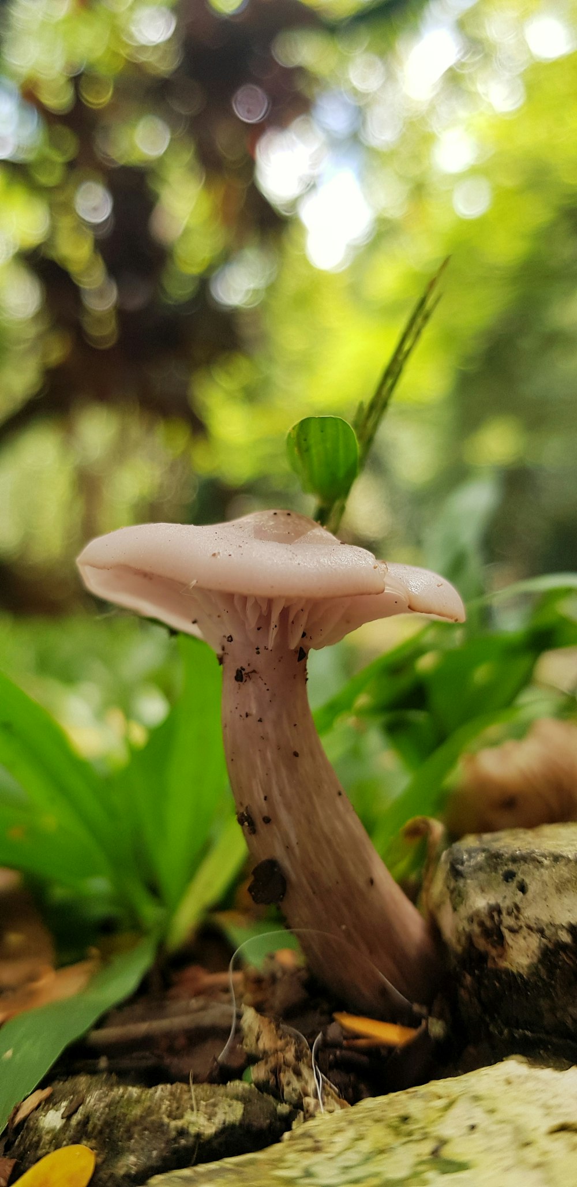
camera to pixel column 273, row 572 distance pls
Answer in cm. 8.6 cm.
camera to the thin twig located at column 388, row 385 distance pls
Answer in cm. 12.4 cm.
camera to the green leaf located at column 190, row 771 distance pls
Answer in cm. 14.3 cm.
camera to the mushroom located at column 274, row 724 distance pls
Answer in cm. 10.8 cm.
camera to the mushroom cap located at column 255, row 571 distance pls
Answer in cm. 8.6 cm.
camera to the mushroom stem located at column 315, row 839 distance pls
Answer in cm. 10.8 cm.
